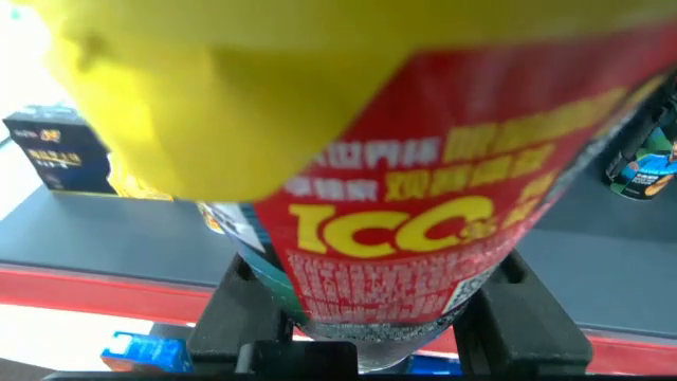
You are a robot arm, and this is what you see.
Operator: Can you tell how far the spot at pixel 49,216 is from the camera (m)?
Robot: 0.391 metres
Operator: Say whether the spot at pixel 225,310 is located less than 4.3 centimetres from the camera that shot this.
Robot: nope
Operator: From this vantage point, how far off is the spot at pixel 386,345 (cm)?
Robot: 8.1 centimetres
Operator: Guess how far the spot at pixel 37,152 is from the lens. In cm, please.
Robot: 38.5 centimetres
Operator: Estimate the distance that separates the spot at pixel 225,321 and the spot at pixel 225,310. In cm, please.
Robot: 0.3 centimetres
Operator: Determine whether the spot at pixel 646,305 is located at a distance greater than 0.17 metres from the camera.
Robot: yep
